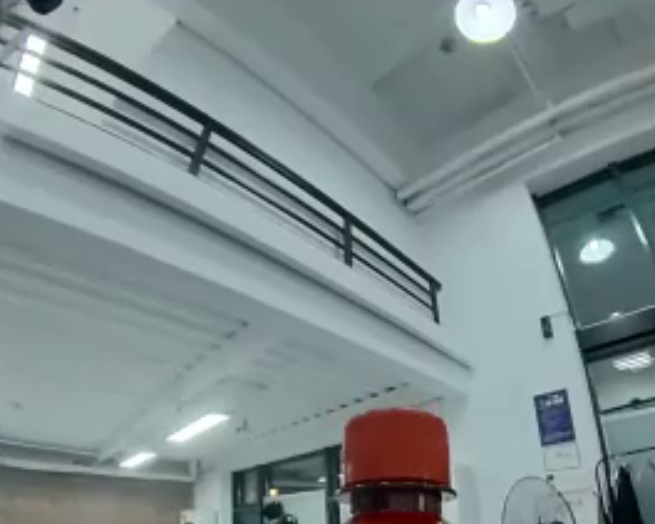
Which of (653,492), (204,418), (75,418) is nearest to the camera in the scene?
(653,492)

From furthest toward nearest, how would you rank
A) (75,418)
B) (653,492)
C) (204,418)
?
1. (75,418)
2. (204,418)
3. (653,492)

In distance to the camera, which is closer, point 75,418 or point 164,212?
point 164,212

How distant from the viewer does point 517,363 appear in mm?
3206

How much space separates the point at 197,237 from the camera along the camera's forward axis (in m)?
2.017

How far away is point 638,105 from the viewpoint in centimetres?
358.3

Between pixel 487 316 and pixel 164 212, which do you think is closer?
pixel 164 212

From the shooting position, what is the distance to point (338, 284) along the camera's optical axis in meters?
2.480

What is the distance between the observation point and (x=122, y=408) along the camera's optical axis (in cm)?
402.5

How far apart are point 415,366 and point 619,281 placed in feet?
7.712

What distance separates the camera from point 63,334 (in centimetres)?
274.2

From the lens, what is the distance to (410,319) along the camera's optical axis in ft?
9.663

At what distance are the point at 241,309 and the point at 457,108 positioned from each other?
4.213m

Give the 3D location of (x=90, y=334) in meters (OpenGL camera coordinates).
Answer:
(-1.852, -0.429, -2.788)

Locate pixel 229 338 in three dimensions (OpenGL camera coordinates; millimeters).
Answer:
(-786, -572, -2981)

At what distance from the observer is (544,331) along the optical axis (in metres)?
3.116

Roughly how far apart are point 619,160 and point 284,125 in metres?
3.620

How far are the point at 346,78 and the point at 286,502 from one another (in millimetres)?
5835

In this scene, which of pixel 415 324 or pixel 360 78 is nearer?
pixel 415 324

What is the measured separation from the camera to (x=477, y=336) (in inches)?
144.13

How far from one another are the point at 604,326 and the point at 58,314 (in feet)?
14.953

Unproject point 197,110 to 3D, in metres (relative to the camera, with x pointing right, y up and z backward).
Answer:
(-0.906, 1.085, -2.787)

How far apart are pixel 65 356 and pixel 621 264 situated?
529.1 centimetres
